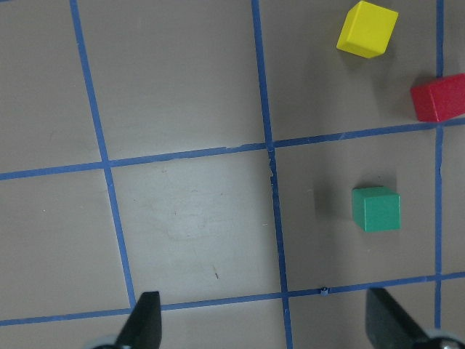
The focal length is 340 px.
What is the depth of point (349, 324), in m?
0.545
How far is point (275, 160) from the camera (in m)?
0.491
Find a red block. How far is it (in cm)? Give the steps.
Pixel: (439, 98)
Edge pixels: (436, 79), (447, 119)
Apparent span = sqrt((447 - 436)**2 + (119 - 79)**2) = 41 px
Physical span ~ 5.2 cm
Distance = focal length * physical span / apparent span = 340 * 5.2 / 41 = 43.1 cm
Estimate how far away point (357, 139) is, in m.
0.484
